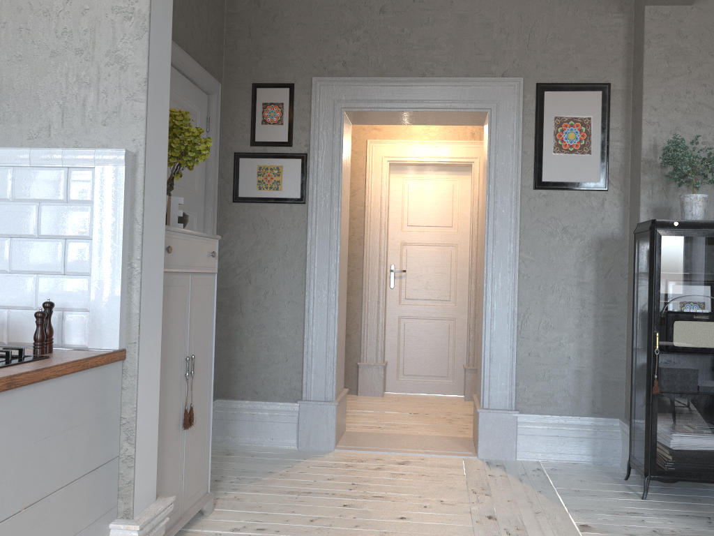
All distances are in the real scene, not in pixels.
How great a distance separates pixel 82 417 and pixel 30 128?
1.01 metres

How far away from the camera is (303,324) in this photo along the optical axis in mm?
4020

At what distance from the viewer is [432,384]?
19.4 feet

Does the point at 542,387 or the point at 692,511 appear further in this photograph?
the point at 542,387

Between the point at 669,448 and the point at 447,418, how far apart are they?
79.2 inches

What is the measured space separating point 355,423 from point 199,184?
7.01 ft

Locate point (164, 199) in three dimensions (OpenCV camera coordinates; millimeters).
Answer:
(-791, -248, 2234)

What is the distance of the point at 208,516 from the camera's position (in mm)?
2827

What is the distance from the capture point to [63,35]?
2.10 meters

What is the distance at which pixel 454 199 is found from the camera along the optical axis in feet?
19.4

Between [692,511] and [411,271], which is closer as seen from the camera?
[692,511]

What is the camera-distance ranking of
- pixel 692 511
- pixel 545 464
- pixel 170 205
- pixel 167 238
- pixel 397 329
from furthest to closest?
pixel 397 329 → pixel 545 464 → pixel 692 511 → pixel 170 205 → pixel 167 238

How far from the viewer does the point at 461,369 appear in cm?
589

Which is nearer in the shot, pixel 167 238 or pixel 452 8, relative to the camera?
pixel 167 238

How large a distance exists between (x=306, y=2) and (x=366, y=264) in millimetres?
2462

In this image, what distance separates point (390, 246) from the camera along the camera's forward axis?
5.96m

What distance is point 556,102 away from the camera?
3.90m

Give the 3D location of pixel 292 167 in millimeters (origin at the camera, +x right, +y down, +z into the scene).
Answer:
(-595, -653, 4033)

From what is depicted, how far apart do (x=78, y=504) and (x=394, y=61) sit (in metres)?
3.12

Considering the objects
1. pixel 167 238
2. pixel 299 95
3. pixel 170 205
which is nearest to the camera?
pixel 167 238

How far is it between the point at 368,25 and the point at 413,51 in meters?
0.34

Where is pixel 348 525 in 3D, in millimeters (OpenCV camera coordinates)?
(-159, 1155, 2775)

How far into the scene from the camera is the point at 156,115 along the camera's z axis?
215cm
